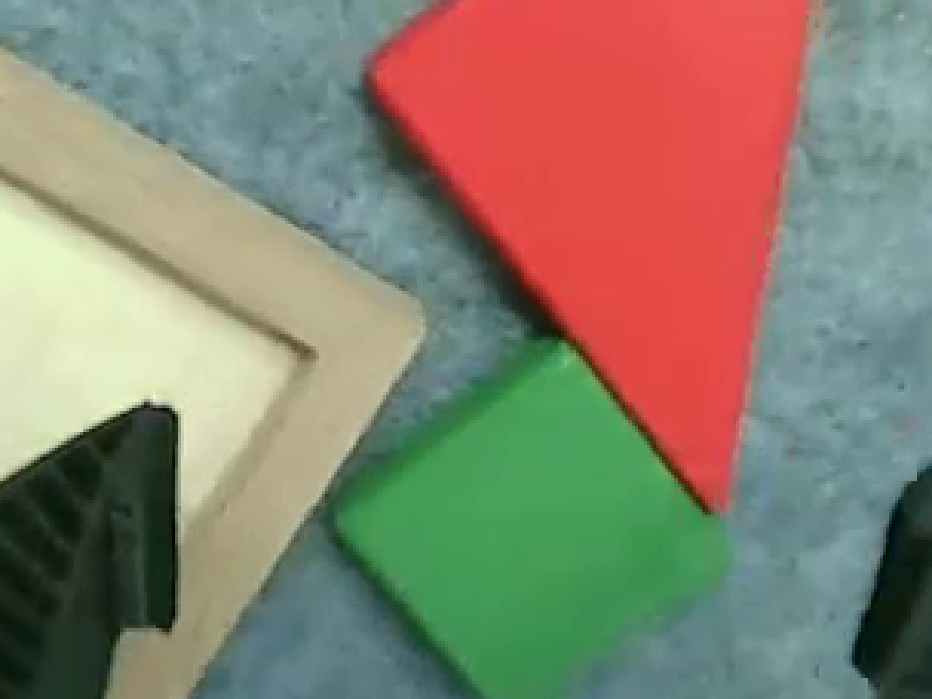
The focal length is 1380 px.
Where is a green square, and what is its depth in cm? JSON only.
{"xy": [531, 528], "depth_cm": 16.5}
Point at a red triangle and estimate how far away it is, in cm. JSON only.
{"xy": [642, 62], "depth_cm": 15.4}
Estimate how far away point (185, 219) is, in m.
0.159
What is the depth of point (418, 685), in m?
0.181
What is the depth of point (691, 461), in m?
0.164
